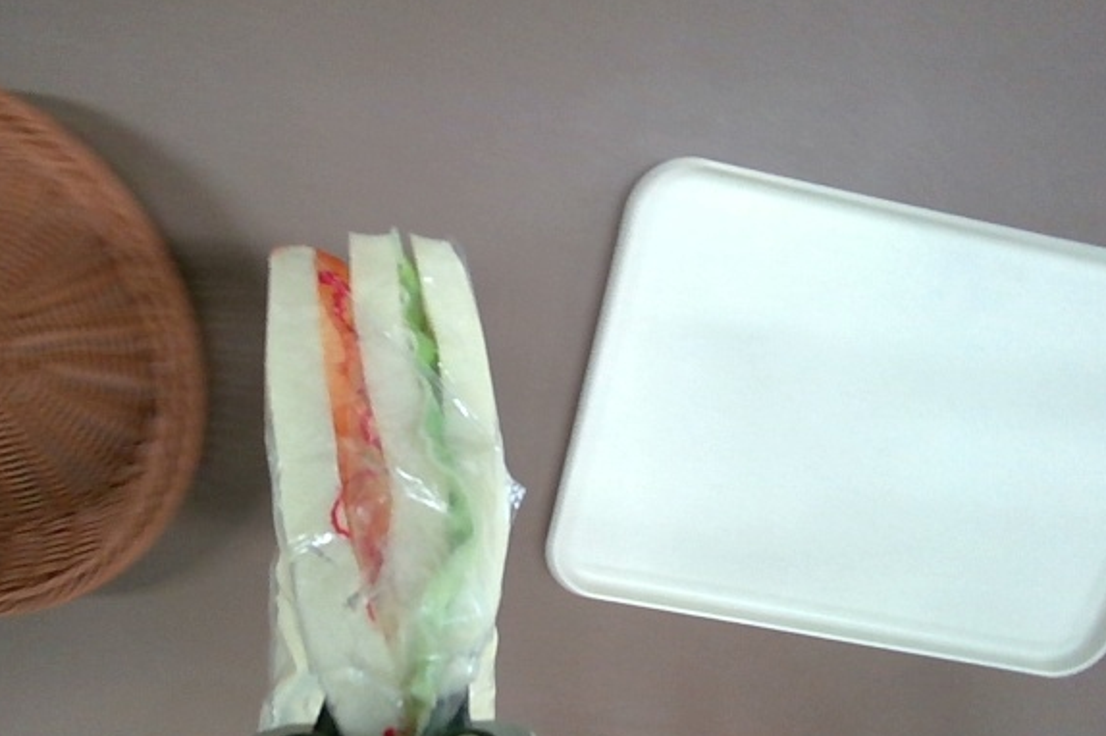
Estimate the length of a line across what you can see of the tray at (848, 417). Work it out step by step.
True span ~ 27.4 cm
Edges: (824, 636), (899, 205)
Apparent span = sqrt((899 - 824)**2 + (636 - 205)**2) = 437 px
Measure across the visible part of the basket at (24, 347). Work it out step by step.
True span ~ 26.1 cm
Edges: (46, 114), (46, 605)
Apparent span = 605 - 114 = 491 px
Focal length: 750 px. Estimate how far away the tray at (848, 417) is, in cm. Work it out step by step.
Depth = focal length * true span / apparent span = 750 * 27.4 / 437 = 47.0 cm
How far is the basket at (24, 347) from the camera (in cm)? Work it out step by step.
Depth = focal length * true span / apparent span = 750 * 26.1 / 491 = 39.9 cm
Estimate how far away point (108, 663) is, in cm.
49.6
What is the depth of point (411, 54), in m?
0.392
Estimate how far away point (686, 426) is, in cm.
45.1
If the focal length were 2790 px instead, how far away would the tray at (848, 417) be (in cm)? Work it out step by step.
Depth = focal length * true span / apparent span = 2790 * 27.4 / 437 = 174.9 cm
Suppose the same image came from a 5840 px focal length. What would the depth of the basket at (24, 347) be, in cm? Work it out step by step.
Depth = focal length * true span / apparent span = 5840 * 26.1 / 491 = 310.4 cm
